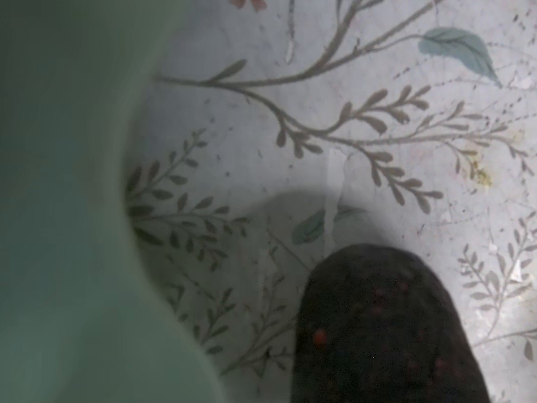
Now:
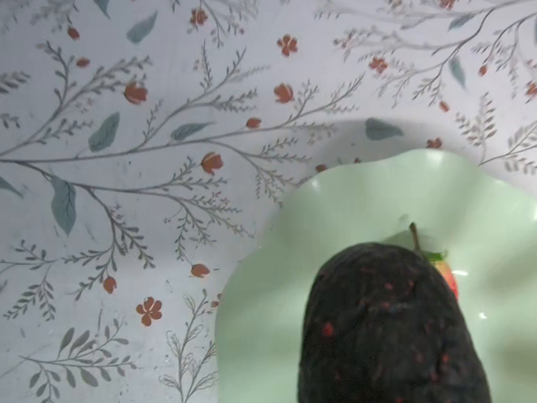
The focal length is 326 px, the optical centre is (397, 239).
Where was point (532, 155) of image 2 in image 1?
out of view
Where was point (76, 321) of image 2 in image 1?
out of view
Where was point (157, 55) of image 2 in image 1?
out of view
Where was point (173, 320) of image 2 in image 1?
out of view
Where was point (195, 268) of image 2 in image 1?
out of view
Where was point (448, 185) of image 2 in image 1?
out of view
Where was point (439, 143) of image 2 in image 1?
out of view
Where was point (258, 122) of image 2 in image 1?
out of view
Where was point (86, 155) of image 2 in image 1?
out of view
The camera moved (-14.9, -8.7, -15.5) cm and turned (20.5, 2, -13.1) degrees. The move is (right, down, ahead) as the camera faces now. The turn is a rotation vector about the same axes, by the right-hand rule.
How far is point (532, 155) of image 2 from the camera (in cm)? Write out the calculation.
Same point in image 1: out of view, so can't triangulate
Estimated depth ≈ 28.2 cm
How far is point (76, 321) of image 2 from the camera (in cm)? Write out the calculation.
Same point in image 1: out of view, so can't triangulate
Estimated depth ≈ 21.5 cm
